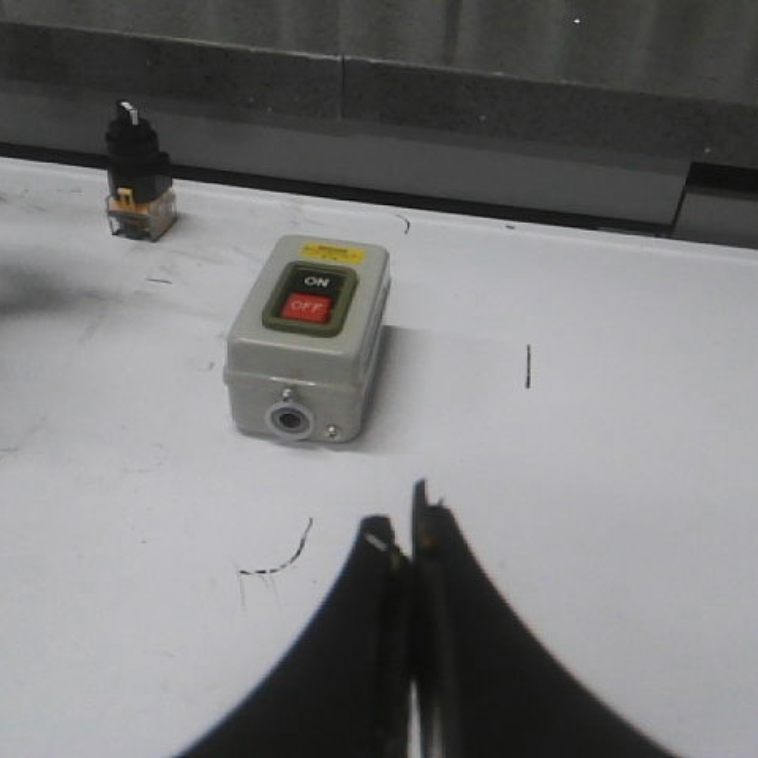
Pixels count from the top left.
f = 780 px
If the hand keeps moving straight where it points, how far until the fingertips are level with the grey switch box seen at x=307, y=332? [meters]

0.201 m

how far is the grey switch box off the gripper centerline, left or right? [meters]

0.040 m left

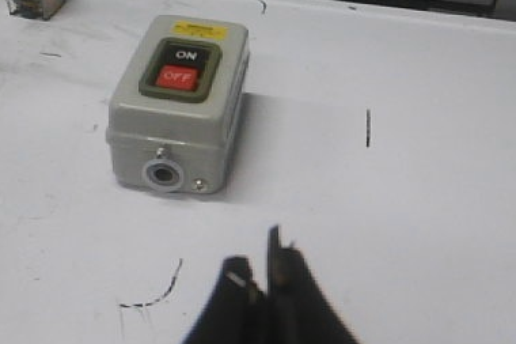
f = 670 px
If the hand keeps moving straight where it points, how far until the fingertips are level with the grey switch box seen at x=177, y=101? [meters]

0.201 m

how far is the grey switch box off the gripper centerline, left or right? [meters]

0.040 m left

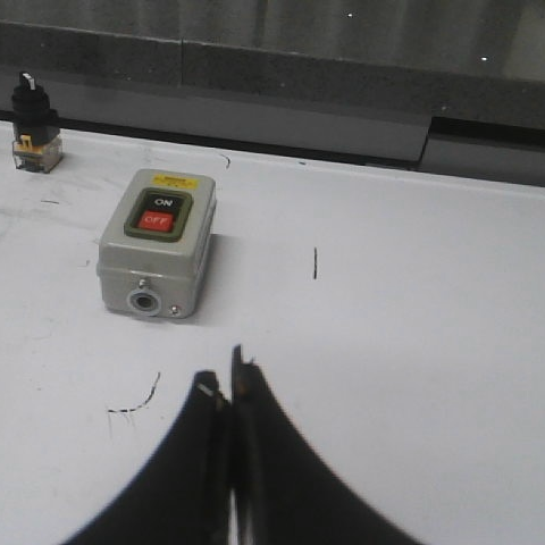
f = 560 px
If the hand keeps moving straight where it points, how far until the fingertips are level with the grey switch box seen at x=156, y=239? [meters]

0.202 m

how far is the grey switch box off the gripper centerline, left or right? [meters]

0.040 m left

